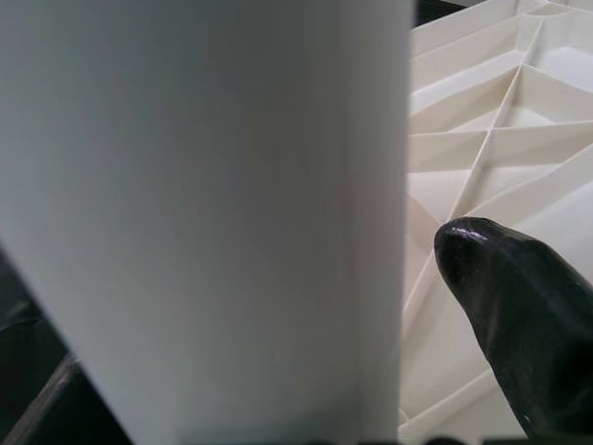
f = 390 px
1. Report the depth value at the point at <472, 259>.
~3.2 inches
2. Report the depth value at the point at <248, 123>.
~1.9 inches
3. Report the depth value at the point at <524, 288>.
~2.6 inches
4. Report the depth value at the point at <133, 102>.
~1.8 inches
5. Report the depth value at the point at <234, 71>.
~1.8 inches
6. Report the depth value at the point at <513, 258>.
~2.8 inches
